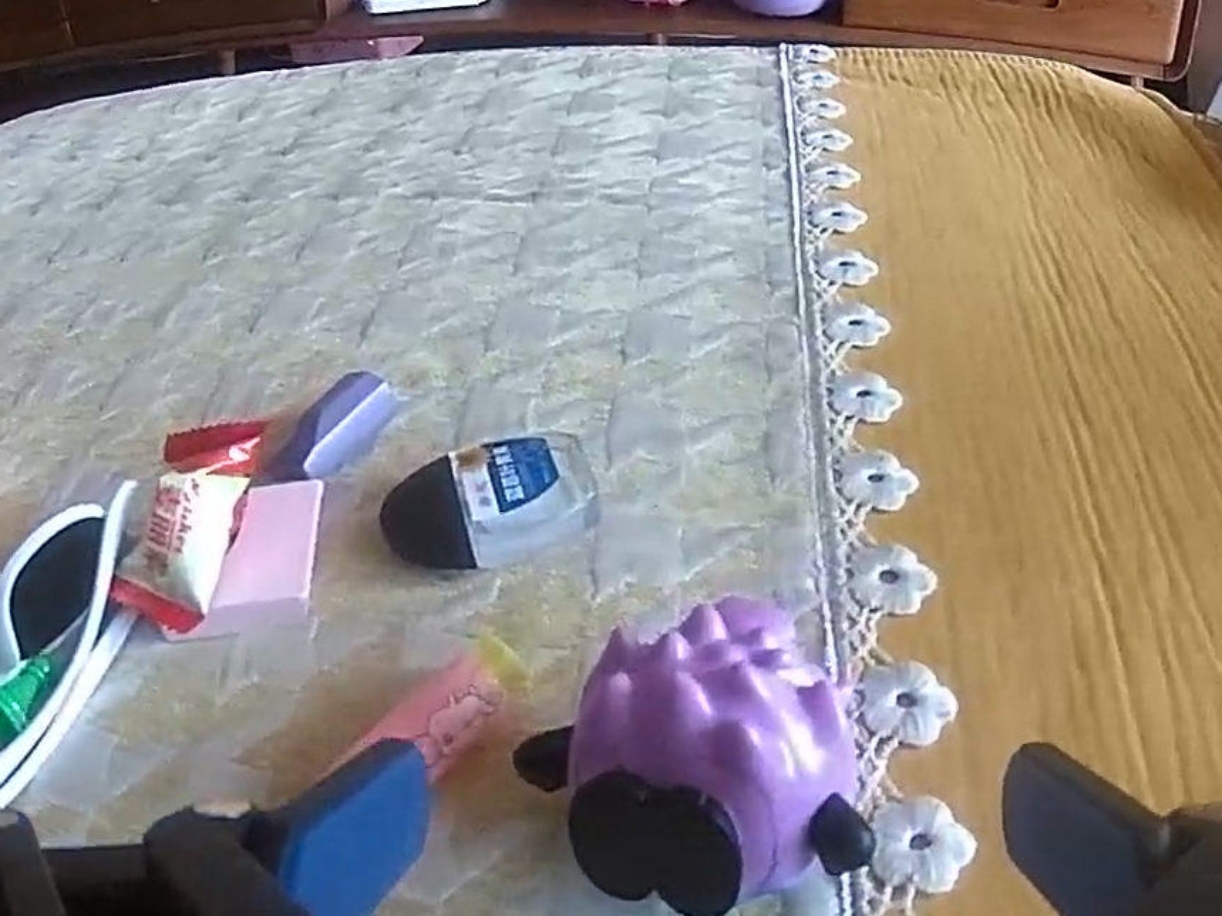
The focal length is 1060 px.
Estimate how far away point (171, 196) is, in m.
0.41
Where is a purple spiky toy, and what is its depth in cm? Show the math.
Position in the image: (709, 773)
Opposite edges: (570, 808), (843, 714)
Apparent span = sqrt((843 - 570)**2 + (808 - 714)**2) = 289 px
True span ~ 4.9 cm
Distance = focal length * true span / apparent span = 1060 * 4.9 / 289 = 18.0 cm
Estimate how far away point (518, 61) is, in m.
0.50
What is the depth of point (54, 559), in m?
0.21
